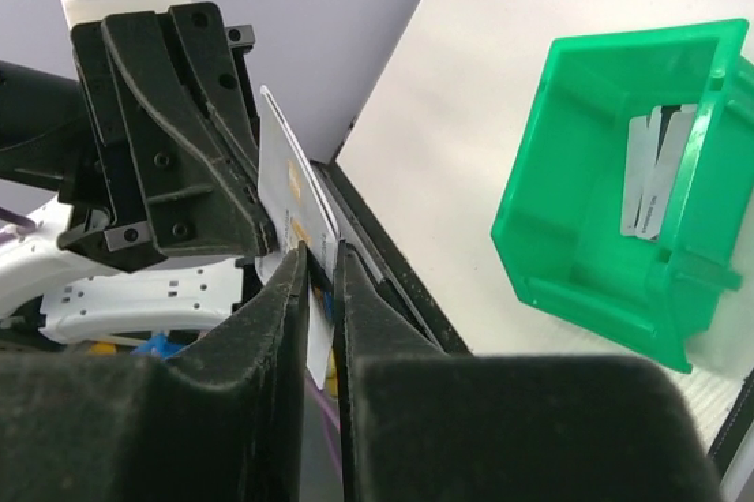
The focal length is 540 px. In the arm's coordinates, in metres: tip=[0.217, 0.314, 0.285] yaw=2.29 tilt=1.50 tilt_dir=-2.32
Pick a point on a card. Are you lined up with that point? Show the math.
Card: pixel (295, 183)
Where the gripper would land, going straight down: (747, 382)
Gap right in the image ~ 0.009 m, ignoring height (the point only appears left of the landing spot because of the viewpoint)
Gap up in the image ~ 0.015 m
Image right, in the arm's axes = (cos(yaw), sin(yaw)) = (cos(2.29), sin(2.29)) = (-0.659, 0.752)
Image up, in the arm's axes = (-sin(yaw), cos(yaw)) = (-0.752, -0.659)
Move = gap right * image right + gap up * image up = 0.009 * (-0.659, 0.752) + 0.015 * (-0.752, -0.659) = (-0.017, -0.003) m
Target = tip + move = (0.217, 0.314) + (-0.017, -0.003) = (0.200, 0.311) m
Length of the move = sqrt((-0.017)**2 + (-0.003)**2) = 0.017 m
Lined up (within 0.02 m)? 0.017 < 0.02, so yes
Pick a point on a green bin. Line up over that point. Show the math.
Green bin: pixel (615, 188)
Where the gripper would land, going straight down: (747, 382)
Gap right in the image ~ -0.033 m
Gap up in the image ~ 0.140 m
Image right, in the arm's axes = (cos(yaw), sin(yaw)) = (cos(2.29), sin(2.29)) = (-0.659, 0.752)
Image up, in the arm's axes = (-sin(yaw), cos(yaw)) = (-0.752, -0.659)
Move = gap right * image right + gap up * image up = -0.033 * (-0.659, 0.752) + 0.140 * (-0.752, -0.659) = (-0.084, -0.117) m
Target = tip + move = (0.217, 0.314) + (-0.084, -0.117) = (0.133, 0.197) m
Length of the move = sqrt((-0.084)**2 + (-0.117)**2) = 0.144 m
Lined up before the move (within 0.02 m)? 0.144 >= 0.02, so no
